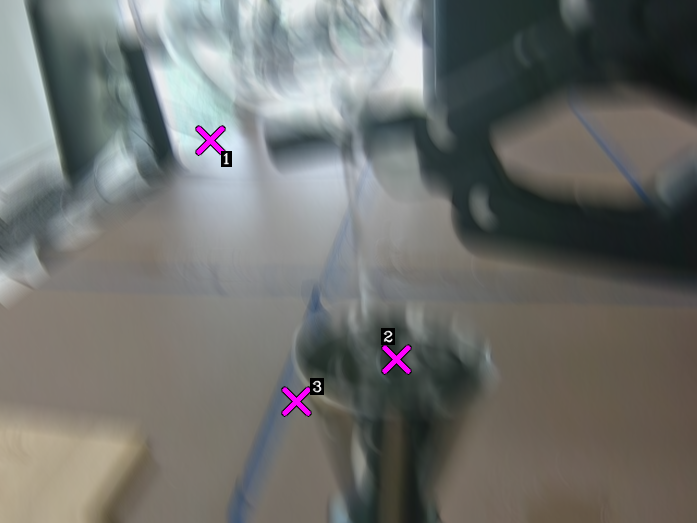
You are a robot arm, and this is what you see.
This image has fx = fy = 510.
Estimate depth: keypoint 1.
about 44.7 inches
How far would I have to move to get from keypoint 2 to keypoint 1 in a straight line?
about 42.6 inches
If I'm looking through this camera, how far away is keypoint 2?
about 5.9 inches
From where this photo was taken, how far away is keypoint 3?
about 16.5 inches
